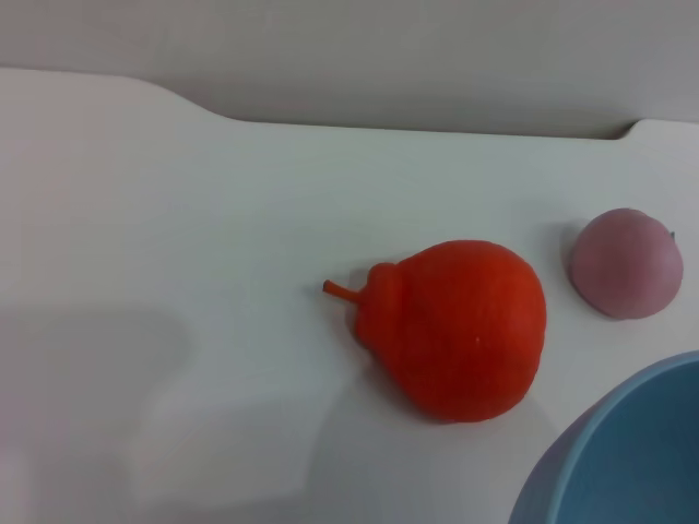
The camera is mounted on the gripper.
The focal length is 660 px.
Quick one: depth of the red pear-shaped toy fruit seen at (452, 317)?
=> 11.1 inches.
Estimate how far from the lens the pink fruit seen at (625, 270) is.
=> 14.6 inches.
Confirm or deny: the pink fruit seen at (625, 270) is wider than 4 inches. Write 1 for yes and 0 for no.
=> 0
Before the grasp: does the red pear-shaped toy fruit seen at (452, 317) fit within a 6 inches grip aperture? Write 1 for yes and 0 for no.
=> 1
